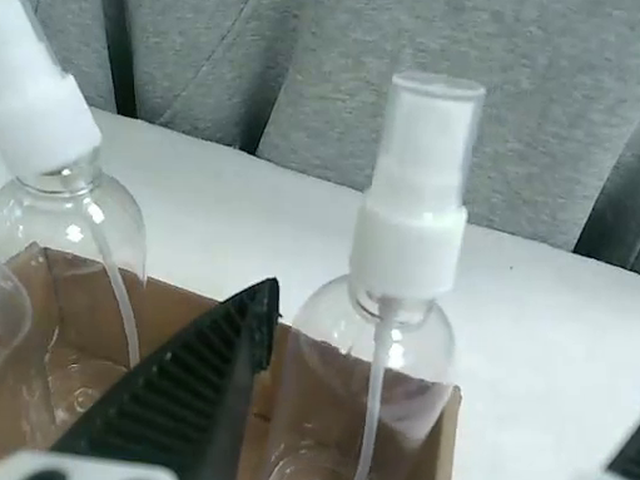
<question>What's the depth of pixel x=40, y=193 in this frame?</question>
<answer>approximately 0.144 m</answer>
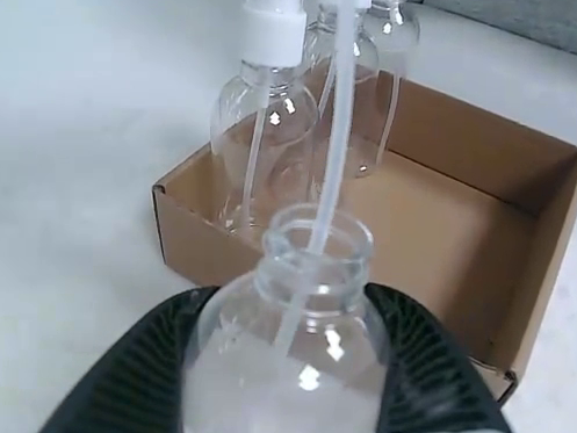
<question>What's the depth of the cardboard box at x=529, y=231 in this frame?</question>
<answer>approximately 0.312 m</answer>
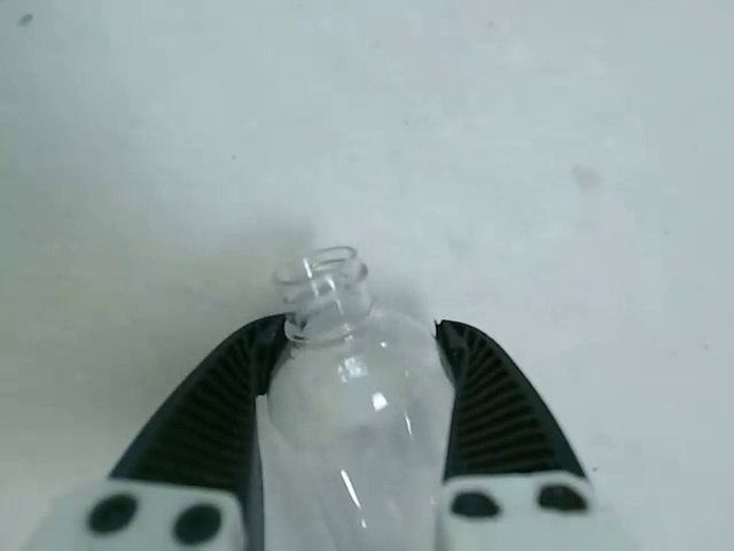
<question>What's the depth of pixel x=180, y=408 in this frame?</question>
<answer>approximately 0.095 m</answer>
